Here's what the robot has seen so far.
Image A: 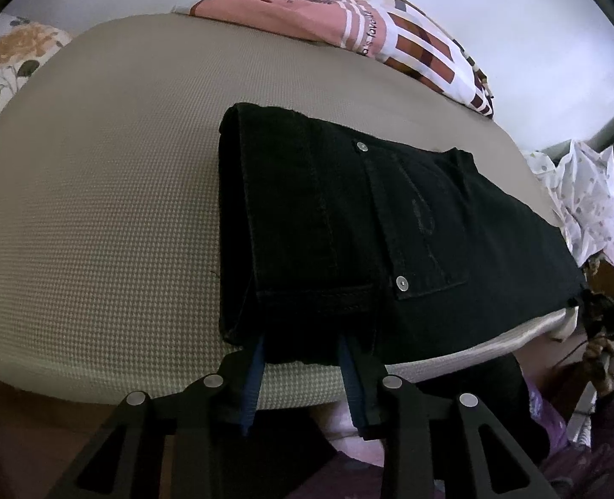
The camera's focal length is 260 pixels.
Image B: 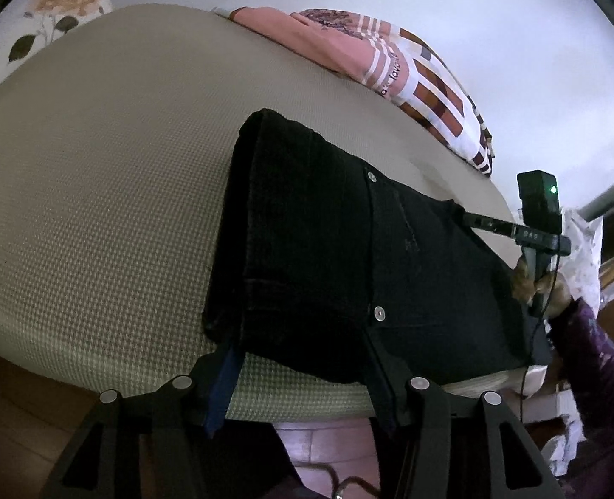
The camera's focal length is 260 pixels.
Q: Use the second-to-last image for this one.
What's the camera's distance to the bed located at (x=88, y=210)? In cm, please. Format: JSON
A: {"estimate_cm": 13.7}
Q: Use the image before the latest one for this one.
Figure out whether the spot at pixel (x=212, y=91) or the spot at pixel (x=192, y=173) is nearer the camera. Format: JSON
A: {"estimate": "spot at pixel (x=192, y=173)"}
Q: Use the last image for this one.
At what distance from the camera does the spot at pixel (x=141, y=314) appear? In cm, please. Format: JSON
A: {"estimate_cm": 11.7}
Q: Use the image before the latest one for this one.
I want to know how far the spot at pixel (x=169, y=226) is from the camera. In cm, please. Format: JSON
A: {"estimate_cm": 15.5}
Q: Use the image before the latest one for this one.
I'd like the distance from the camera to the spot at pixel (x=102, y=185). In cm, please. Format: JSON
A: {"estimate_cm": 14.7}
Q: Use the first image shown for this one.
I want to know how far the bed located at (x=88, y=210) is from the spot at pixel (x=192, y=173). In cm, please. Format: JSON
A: {"estimate_cm": 8.5}
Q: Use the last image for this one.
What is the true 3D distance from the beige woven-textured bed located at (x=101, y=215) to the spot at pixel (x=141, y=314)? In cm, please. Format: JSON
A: {"estimate_cm": 7.0}
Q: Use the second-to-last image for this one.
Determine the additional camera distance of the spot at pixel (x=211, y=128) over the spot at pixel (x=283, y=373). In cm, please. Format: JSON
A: {"estimate_cm": 5.9}
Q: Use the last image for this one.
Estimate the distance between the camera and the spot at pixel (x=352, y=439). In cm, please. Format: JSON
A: {"estimate_cm": 65.4}
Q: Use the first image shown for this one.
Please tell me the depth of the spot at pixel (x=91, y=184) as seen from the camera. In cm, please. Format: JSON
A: {"estimate_cm": 14.4}
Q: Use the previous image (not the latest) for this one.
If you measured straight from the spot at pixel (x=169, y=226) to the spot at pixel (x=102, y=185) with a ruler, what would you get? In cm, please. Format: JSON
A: {"estimate_cm": 7.0}
